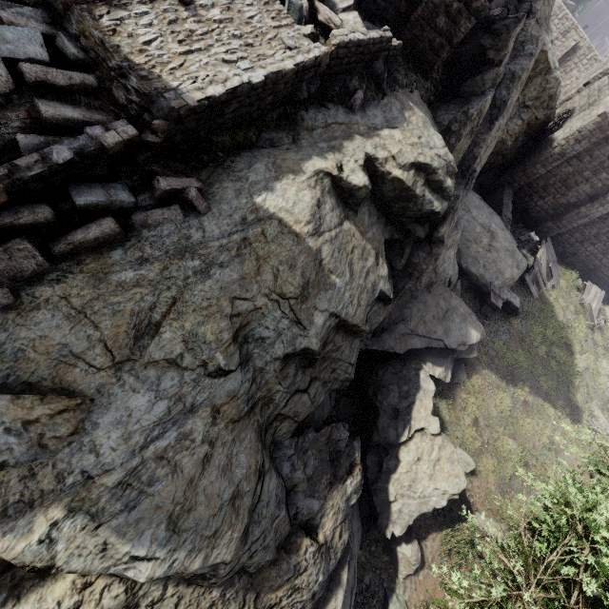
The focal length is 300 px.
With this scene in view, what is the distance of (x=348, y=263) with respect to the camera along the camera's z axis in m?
5.94

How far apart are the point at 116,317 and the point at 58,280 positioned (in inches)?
29.6

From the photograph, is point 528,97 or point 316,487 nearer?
point 316,487

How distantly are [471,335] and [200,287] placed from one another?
1263 centimetres

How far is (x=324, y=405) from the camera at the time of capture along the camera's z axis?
652 centimetres

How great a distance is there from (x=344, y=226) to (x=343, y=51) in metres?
3.24

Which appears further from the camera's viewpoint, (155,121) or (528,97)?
(528,97)

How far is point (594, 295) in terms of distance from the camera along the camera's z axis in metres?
23.2

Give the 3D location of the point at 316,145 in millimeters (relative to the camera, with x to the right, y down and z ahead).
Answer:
(232, -3104, 5930)

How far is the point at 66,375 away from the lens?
3150 mm

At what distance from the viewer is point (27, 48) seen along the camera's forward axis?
3.38 metres

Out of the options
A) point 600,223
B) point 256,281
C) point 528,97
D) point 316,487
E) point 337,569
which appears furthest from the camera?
point 600,223

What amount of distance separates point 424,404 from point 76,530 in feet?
31.3

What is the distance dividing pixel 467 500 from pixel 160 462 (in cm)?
1294

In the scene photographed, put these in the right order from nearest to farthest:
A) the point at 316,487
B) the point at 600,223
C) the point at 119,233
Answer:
1. the point at 119,233
2. the point at 316,487
3. the point at 600,223

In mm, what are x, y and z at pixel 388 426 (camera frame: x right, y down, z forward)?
(2638, 3831, 9539)

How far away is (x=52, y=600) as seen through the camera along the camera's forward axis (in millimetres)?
3174

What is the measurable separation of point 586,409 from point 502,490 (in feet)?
33.3

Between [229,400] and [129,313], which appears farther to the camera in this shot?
[229,400]

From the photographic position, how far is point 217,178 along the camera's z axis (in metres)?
4.75

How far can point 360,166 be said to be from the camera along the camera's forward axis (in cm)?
621

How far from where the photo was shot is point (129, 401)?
131 inches

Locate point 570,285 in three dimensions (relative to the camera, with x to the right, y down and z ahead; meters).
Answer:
(20.23, -1.41, 23.16)
